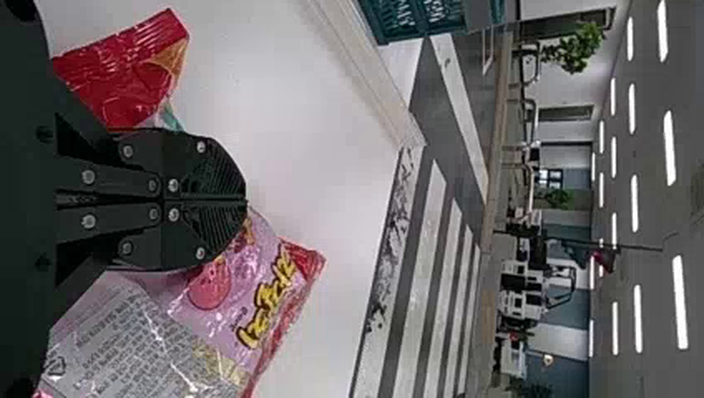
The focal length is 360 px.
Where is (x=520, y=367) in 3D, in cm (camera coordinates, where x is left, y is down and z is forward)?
(-365.1, 381.9, 802.8)

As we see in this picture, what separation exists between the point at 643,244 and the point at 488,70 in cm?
443.0

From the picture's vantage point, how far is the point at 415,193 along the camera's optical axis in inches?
118.73

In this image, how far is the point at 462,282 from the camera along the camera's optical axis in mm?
4925

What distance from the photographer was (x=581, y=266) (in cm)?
569.4

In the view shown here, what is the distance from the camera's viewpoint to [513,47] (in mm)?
8437

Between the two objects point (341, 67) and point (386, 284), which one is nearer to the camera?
point (341, 67)

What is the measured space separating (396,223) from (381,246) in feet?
0.918

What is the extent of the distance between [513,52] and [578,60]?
5.205ft

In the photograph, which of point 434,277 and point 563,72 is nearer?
point 434,277

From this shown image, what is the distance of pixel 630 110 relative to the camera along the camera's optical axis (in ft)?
26.376

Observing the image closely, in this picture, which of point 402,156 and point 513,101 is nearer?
point 402,156

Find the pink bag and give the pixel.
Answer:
(271, 287)

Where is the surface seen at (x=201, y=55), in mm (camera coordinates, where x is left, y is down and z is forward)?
(112, -102, 257)

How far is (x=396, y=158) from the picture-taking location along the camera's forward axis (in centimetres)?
58.1

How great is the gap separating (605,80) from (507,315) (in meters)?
7.133

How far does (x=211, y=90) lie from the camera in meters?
0.266

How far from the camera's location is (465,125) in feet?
15.246
